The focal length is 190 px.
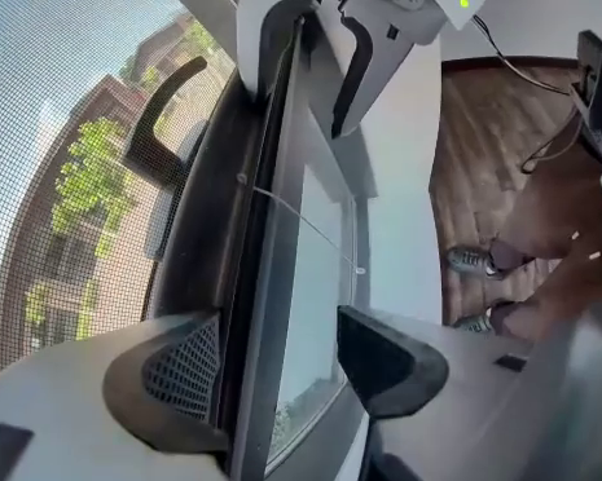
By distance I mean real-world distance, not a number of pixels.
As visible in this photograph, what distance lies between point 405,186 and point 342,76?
58.4cm

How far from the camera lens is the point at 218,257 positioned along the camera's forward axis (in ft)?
0.309

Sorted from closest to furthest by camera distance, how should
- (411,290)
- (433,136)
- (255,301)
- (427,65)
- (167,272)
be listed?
(167,272), (255,301), (427,65), (433,136), (411,290)

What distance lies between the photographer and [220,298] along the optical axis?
0.303ft

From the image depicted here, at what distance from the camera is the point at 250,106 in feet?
0.352

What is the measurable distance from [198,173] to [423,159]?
2.624 ft

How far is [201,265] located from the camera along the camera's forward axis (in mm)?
88

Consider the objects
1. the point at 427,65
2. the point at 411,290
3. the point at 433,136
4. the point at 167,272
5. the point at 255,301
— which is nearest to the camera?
the point at 167,272

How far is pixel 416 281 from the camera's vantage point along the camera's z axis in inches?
29.79

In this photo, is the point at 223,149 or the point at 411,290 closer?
the point at 223,149

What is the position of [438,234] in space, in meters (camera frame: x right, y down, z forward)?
(0.618, -0.014, 0.806)

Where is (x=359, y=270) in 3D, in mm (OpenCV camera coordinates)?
(262, 139, 879)

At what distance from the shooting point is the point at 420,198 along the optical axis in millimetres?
819

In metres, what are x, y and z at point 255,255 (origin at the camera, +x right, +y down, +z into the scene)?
(-0.024, 0.008, 0.104)

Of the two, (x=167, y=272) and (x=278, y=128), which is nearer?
(x=167, y=272)

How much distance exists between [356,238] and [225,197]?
873mm

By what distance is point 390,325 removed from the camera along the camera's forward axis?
0.066m

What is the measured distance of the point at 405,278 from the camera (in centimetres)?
77.9

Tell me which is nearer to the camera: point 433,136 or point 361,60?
point 361,60

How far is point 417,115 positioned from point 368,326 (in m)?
0.642

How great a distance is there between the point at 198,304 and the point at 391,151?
738mm

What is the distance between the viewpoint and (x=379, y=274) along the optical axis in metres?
0.833

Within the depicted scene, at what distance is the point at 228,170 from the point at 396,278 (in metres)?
0.850
